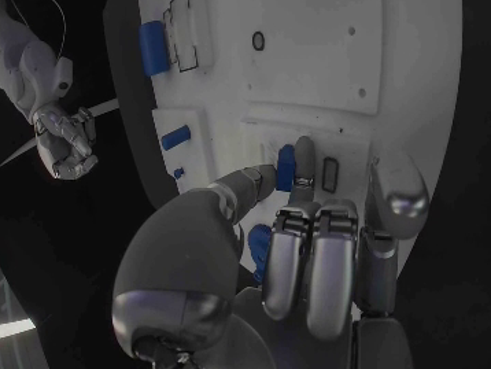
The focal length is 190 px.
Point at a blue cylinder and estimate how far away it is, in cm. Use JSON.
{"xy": [151, 34], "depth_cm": 19.3}
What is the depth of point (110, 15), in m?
0.350
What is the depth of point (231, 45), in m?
0.155
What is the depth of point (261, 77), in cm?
14.0
